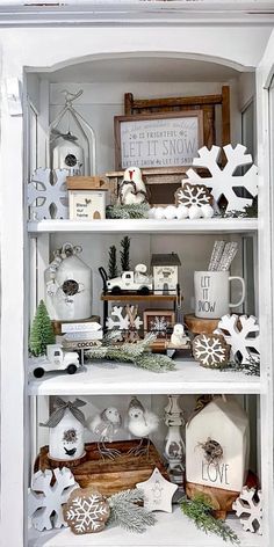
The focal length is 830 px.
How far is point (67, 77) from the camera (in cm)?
222.9
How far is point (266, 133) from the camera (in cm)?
184.9
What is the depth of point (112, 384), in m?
1.888
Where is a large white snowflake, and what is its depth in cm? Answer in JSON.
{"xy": [226, 175], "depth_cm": 200.9}
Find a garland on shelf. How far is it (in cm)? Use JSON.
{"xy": [131, 352], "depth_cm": 201.0}
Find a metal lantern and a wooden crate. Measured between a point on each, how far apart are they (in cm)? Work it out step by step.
Metal lantern: pixel (72, 140), depth: about 216.1 cm
Wooden crate: pixel (109, 468), depth: about 203.8 cm
Gap in the image plane: about 83.1 cm
Depth gap = 216.1 - 203.8 = 12.3 cm
Total distance = sqrt(gap in the image plane^2 + depth gap^2) = sqrt(83.1^2 + 12.3^2) = 84.0 cm
